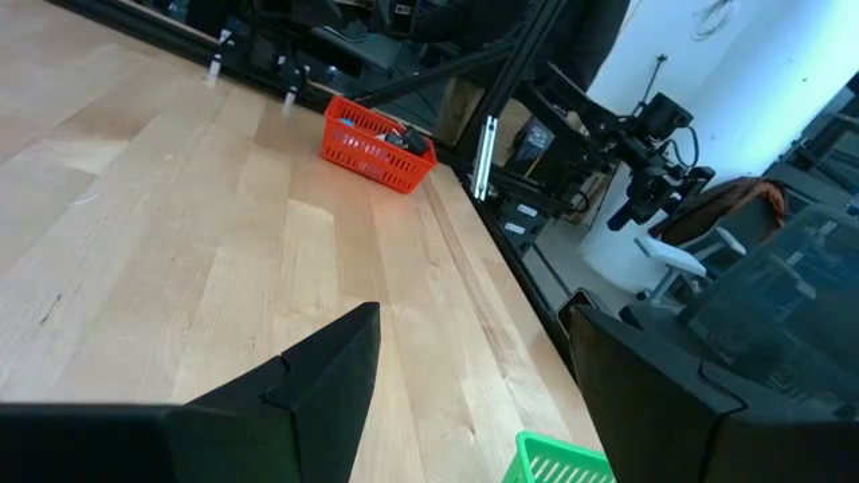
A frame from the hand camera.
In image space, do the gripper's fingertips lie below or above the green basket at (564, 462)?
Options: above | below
above
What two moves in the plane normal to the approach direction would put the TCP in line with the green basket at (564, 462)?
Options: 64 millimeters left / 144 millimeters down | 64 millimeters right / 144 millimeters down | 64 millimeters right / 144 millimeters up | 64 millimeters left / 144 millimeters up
64 millimeters right / 144 millimeters down
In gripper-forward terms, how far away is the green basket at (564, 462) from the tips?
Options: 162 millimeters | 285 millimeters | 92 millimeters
92 millimeters
